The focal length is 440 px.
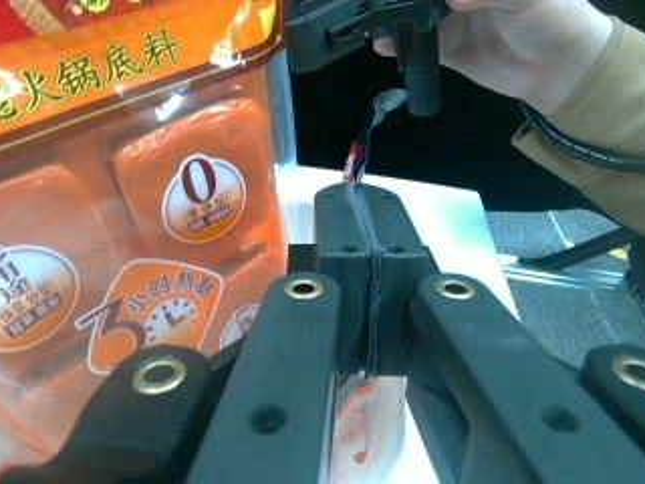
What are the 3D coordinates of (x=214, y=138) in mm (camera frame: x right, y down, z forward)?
(-38, -37, 156)

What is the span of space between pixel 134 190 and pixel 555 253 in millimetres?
1420

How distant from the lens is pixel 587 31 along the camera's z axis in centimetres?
25.0

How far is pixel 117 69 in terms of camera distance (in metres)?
0.13

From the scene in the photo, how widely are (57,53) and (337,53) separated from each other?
13.2 centimetres

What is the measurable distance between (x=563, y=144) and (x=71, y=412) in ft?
1.08

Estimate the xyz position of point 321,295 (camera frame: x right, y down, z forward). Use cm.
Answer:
(0.0, 0.9, 7.7)

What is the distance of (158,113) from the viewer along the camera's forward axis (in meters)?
0.14

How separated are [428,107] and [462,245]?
0.11 metres

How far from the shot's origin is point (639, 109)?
10.72 inches

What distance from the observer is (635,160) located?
0.961ft

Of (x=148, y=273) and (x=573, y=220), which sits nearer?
(x=148, y=273)

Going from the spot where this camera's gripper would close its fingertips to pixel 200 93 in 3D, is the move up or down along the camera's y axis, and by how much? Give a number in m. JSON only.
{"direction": "up", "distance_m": 0.046}

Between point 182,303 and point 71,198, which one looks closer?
point 71,198

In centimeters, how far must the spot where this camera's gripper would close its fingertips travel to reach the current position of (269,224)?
9.4

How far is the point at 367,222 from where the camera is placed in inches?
4.12

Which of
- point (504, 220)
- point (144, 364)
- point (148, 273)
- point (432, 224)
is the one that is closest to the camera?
point (144, 364)

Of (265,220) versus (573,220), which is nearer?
(265,220)

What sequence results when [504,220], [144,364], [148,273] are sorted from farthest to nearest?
[504,220] > [148,273] > [144,364]

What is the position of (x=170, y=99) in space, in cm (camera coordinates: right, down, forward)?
(-5.0, -4.6, 14.3)

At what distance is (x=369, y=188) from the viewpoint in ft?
0.45

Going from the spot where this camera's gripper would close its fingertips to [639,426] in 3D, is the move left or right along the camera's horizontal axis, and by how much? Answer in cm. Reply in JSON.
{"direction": "right", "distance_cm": 3.3}

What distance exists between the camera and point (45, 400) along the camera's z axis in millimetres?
156

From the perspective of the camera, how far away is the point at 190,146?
0.15 meters

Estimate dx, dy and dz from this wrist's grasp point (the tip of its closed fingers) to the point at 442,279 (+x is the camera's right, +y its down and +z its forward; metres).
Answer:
(0.017, 0.012, -0.025)

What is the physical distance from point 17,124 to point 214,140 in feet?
0.19

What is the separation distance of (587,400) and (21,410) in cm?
17.7
